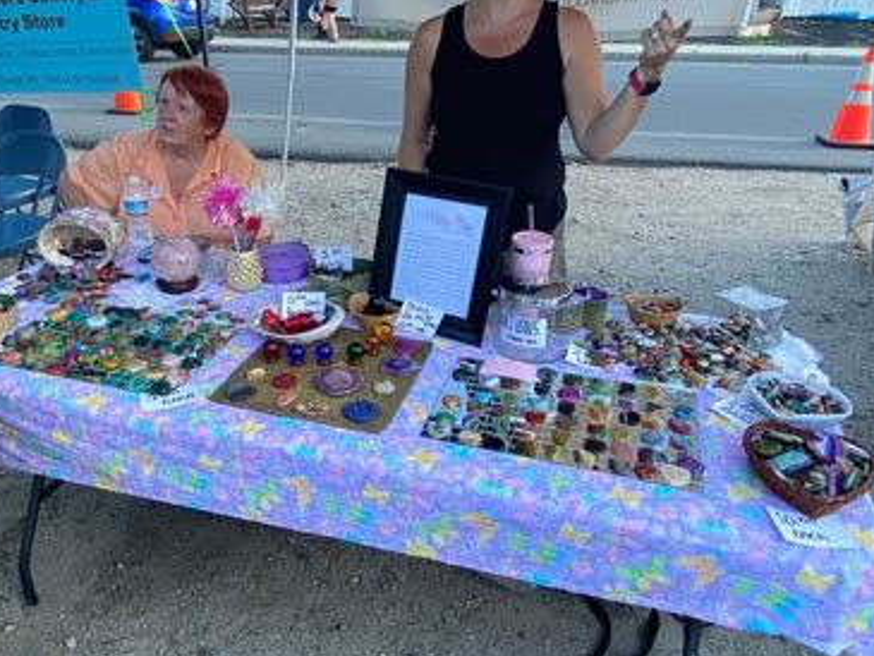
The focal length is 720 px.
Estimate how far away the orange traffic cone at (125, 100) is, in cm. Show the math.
Edge pixels: (113, 102), (143, 102)
True size ≈ 32.6 cm
Apparent size = 143 − 113 = 30 px
Distance = focal length × true size ÷ apparent size = 720 × 32.6 ÷ 30 = 782.4 cm
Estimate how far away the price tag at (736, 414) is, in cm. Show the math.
Edge pixels: (718, 399), (755, 421)
True size ≈ 8.3 cm
Apparent size = √((755 − 718)² + (421 − 399)²) = 43 px
Distance = focal length × true size ÷ apparent size = 720 × 8.3 ÷ 43 = 139.0 cm
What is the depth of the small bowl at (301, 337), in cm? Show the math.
Edge pixels: (256, 327), (343, 322)
True size ≈ 19.4 cm
Apparent size = √((343 − 256)² + (327 − 322)²) = 87 px
Distance = focal length × true size ÷ apparent size = 720 × 19.4 ÷ 87 = 160.6 cm
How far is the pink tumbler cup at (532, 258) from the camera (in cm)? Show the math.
Edge pixels: (532, 229), (532, 287)
True size ≈ 12.5 cm
Apparent size = 287 − 229 = 58 px
Distance = focal length × true size ÷ apparent size = 720 × 12.5 ÷ 58 = 155.2 cm
